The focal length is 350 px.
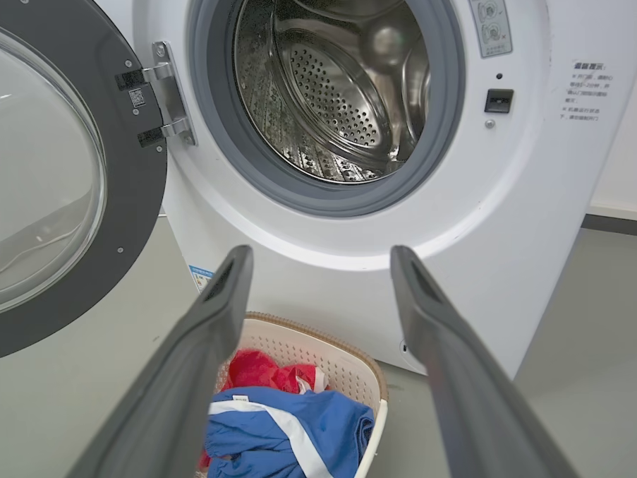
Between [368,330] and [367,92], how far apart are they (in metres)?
0.494

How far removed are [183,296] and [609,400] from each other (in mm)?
869

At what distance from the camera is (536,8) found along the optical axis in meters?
0.272

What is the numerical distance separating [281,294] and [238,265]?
0.535 m

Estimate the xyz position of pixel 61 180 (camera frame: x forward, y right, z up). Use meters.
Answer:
(0.407, -0.309, 0.070)

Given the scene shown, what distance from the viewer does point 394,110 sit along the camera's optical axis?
747mm

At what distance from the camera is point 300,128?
0.771m

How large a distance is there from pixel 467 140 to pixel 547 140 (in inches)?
2.91

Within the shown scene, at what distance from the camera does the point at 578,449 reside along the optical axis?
50.9 centimetres

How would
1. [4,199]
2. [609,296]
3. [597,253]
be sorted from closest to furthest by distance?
[4,199], [609,296], [597,253]

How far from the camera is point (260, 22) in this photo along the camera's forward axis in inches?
27.20

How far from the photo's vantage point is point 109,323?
2.633ft

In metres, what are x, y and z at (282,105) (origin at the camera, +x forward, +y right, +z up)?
(0.775, -0.082, 0.299)

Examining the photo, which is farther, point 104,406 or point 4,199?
point 104,406

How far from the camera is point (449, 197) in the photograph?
405 mm

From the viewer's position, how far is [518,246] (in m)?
0.384

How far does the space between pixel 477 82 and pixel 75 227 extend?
19.46 inches

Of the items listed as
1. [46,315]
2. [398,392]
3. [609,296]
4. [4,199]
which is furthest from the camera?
[609,296]

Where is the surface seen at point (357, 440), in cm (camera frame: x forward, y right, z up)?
(44.0, 4.8, -25.5)

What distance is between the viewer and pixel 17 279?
417mm

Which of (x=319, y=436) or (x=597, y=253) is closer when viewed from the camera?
(x=319, y=436)

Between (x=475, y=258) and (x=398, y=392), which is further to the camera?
(x=398, y=392)

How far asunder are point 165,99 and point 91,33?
0.109 meters
